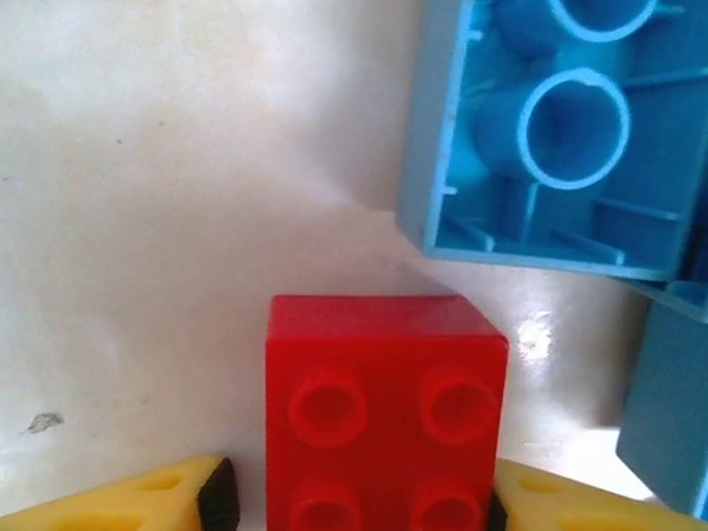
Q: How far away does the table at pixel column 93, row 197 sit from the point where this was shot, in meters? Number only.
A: 0.079
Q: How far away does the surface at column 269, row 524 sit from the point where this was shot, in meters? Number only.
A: 0.072
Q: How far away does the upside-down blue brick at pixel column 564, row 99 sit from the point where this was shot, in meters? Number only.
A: 0.067
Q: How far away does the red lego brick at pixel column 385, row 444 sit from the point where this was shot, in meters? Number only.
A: 0.070
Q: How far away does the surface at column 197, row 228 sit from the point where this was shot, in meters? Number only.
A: 0.082
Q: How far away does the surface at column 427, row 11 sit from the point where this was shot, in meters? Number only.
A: 0.075
